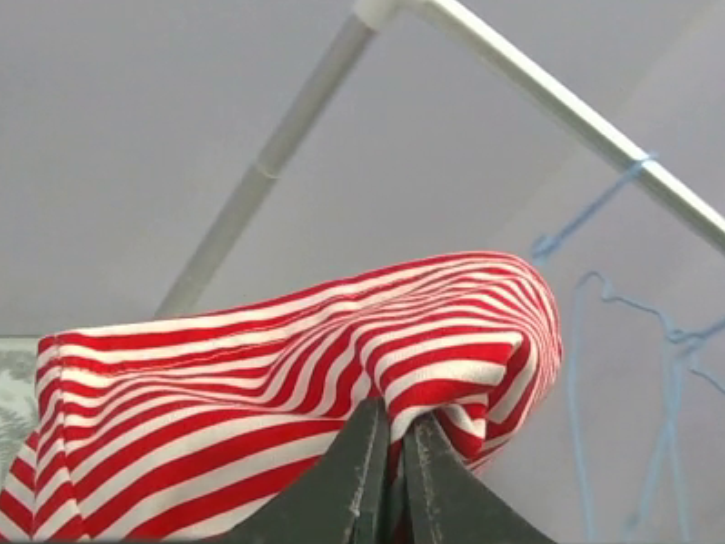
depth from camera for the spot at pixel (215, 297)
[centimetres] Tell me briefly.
The distance between the lens and the spot at pixel (215, 297) is 90.3 centimetres.
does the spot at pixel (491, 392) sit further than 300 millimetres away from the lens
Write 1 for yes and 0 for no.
0
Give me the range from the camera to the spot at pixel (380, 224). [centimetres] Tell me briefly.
Seen from the camera, the spot at pixel (380, 224) lies at a depth of 95.0 centimetres.
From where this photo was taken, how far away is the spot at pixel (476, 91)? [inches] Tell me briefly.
The spot at pixel (476, 91) appears at a camera distance of 32.9 inches.
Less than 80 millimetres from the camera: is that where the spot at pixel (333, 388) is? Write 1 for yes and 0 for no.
0
